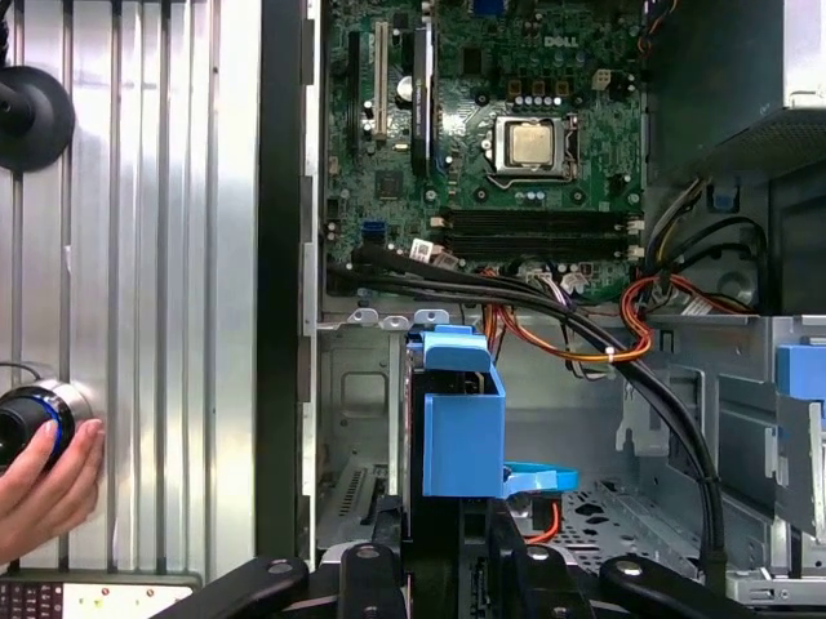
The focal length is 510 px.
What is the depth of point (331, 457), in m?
0.403
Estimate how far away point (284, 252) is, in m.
0.236
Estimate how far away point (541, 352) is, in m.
0.410
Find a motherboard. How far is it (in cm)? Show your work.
Pixel: (485, 116)
Opposite edges: (327, 146), (640, 150)
Size in pixels = √((640 - 327)² + (150 - 146)²) = 313 px
True size ≈ 24.3 cm
Distance = focal length × true size / size in pixels = 510 × 24.3 / 313 = 39.6 cm
